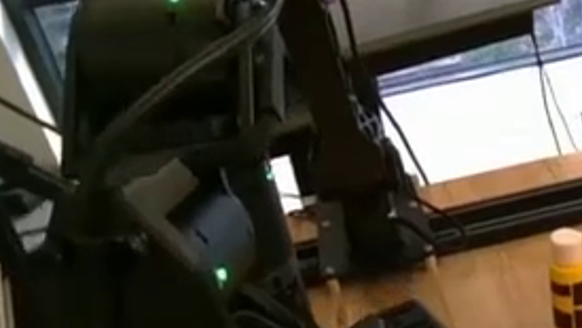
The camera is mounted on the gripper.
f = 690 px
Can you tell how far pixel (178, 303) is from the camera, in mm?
232 mm
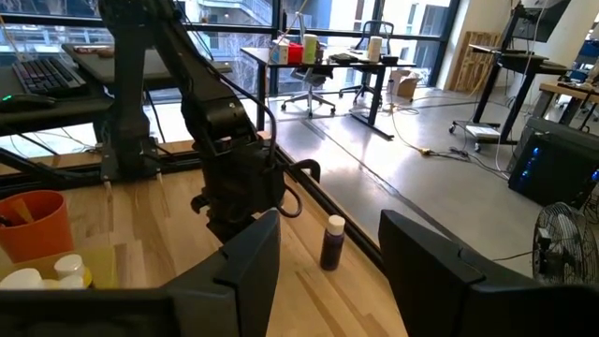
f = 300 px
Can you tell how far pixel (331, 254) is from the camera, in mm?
508 mm
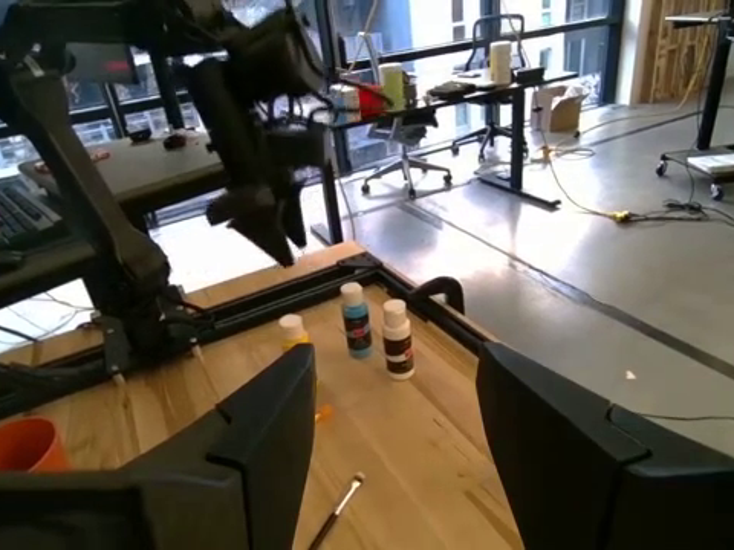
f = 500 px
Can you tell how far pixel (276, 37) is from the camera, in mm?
425 mm
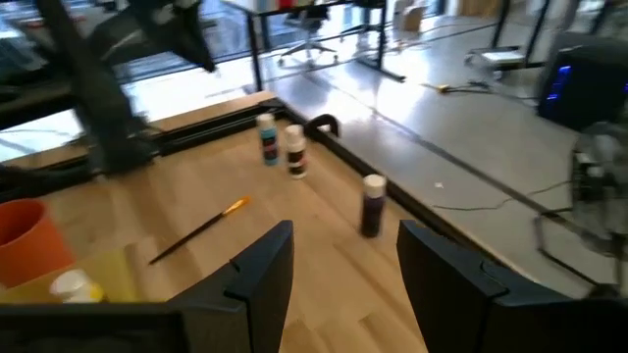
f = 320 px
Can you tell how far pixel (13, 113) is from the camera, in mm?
756 mm
